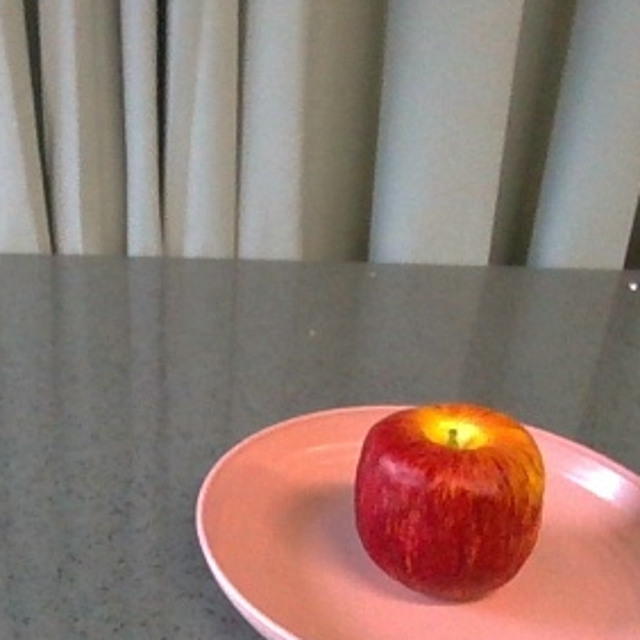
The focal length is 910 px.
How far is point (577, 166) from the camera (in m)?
0.695
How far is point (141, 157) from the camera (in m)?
0.692
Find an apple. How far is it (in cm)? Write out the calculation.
Position in the image: (448, 500)
Opposite edges: (435, 597), (459, 405)
Span in the image = √((459 − 435)² + (597 − 405)²) = 193 px
True span ≈ 7.2 cm
Depth = focal length × true span / span in the image = 910 × 7.2 / 193 = 33.9 cm
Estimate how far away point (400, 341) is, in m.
0.597
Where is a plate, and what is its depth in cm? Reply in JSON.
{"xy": [312, 559], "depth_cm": 36.8}
